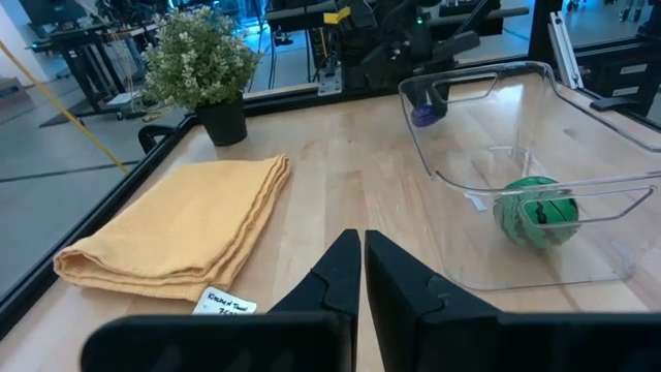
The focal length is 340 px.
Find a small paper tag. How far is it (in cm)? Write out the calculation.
Location: (217, 303)
Edge pixels: (199, 300), (254, 303)
Apparent span = √((254 − 199)² + (303 − 300)²) = 55 px
Physical span ≈ 4.9 cm
Distance = focal length × physical span / apparent span = 340 × 4.9 / 55 = 30.3 cm
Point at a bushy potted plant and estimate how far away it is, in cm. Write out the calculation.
Location: (200, 60)
Edge pixels: (147, 65), (246, 81)
Apparent span = √((246 − 147)² + (81 − 65)²) = 100 px
Physical span ≈ 14.4 cm
Distance = focal length × physical span / apparent span = 340 × 14.4 / 100 = 49.0 cm
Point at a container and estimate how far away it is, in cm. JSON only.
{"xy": [561, 227], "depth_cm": 26.0}
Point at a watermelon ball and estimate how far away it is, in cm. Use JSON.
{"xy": [547, 211], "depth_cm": 26.3}
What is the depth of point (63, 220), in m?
2.03
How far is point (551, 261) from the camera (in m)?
0.28
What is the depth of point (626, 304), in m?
0.24
